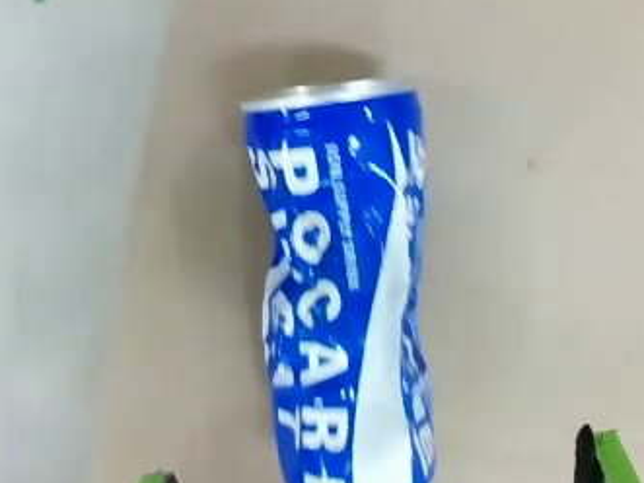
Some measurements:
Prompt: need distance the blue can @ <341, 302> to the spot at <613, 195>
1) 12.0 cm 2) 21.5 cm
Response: 1) 12.0 cm

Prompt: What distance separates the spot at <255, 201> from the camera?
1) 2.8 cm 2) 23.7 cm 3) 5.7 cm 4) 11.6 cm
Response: 2) 23.7 cm

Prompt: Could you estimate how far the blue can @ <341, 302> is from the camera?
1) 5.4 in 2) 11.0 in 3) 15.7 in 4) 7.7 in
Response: 4) 7.7 in

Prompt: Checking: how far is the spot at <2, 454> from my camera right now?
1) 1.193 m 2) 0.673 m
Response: 1) 1.193 m

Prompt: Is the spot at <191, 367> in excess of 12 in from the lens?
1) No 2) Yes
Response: 1) No

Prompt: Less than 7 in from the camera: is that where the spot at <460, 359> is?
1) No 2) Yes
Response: 1) No

